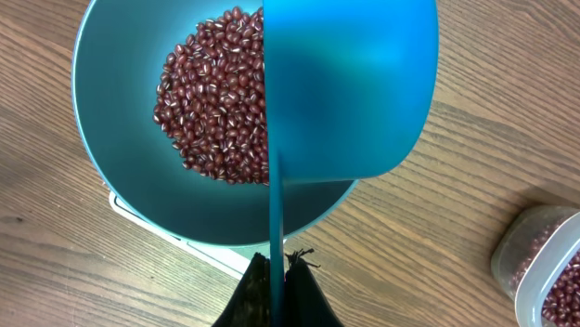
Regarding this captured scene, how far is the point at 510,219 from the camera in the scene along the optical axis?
0.871 feet

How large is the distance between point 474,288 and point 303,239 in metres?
0.16

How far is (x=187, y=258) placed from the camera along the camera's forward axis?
0.28 m

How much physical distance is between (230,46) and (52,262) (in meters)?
0.27

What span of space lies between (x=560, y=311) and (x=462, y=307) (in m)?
0.07

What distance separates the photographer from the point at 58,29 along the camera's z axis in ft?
0.83

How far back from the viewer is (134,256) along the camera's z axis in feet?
0.93

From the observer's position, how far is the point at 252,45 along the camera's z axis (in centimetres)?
19.7

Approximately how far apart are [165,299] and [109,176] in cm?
17.6

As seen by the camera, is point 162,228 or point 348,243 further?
point 348,243

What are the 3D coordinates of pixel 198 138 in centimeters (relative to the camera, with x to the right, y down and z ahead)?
(-6.4, -1.7, 20.7)

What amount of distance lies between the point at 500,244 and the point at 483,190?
0.05 m

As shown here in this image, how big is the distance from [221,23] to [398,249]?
0.24 meters

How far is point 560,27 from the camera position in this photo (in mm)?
240

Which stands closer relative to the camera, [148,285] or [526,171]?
[526,171]

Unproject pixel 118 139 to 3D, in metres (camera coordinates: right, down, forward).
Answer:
(-0.105, -0.014, 0.182)

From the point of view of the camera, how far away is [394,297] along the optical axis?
28.1 cm

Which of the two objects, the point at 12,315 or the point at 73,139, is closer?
the point at 73,139

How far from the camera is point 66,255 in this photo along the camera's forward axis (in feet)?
0.94

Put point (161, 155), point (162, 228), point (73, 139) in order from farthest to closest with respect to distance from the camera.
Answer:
1. point (73, 139)
2. point (161, 155)
3. point (162, 228)

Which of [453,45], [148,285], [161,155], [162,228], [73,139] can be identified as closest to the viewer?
[162,228]

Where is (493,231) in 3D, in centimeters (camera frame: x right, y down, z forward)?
(18.1, 6.1, 26.8)

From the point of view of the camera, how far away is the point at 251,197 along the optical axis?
0.21 metres
